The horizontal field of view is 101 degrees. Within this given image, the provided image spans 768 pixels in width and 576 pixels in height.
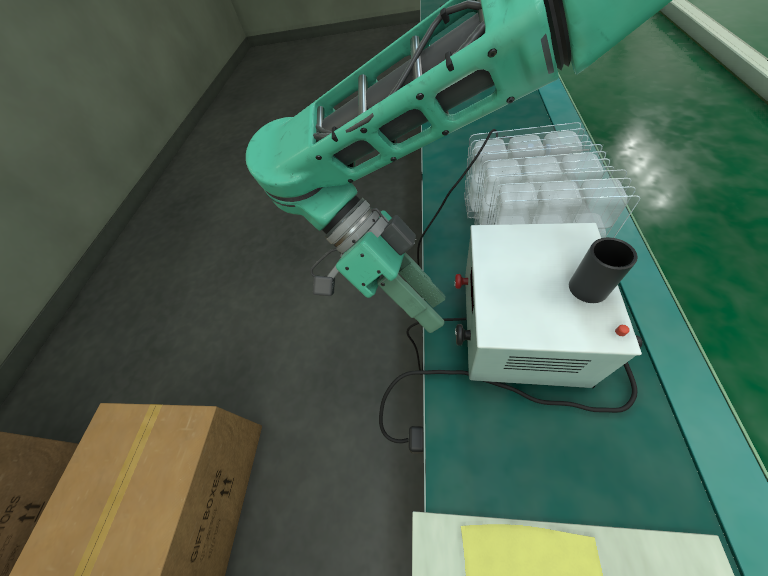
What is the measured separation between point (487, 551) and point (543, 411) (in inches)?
6.48

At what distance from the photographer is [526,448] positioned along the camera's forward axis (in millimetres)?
376

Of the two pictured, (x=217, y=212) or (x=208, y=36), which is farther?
(x=208, y=36)

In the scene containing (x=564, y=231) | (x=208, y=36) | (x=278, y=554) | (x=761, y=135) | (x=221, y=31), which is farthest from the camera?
(x=221, y=31)

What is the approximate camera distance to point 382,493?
3.302 ft

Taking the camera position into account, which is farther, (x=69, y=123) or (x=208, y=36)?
(x=208, y=36)

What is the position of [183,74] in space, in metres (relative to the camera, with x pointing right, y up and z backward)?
(-1.576, 1.678, -2.486)

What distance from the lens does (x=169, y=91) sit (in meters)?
2.346

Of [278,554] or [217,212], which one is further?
[217,212]

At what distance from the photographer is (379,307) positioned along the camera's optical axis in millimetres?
1389

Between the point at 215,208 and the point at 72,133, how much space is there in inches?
30.03

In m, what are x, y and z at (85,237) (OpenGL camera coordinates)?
(-1.649, 0.279, -1.748)

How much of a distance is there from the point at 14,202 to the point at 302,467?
177.8 centimetres

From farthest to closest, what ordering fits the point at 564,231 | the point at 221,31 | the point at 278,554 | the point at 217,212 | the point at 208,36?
1. the point at 221,31
2. the point at 208,36
3. the point at 217,212
4. the point at 278,554
5. the point at 564,231

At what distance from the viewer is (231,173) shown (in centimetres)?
213.1

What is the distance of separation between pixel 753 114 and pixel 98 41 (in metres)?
2.910

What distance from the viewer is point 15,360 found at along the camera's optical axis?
4.699 ft

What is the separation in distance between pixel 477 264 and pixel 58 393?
1884 mm

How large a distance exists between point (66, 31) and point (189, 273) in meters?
1.449

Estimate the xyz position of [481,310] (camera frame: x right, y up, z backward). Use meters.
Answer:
(0.108, -0.025, -0.349)

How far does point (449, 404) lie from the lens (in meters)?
0.415

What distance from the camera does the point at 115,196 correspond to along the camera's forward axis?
6.303 ft

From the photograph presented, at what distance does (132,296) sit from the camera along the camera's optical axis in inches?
64.23
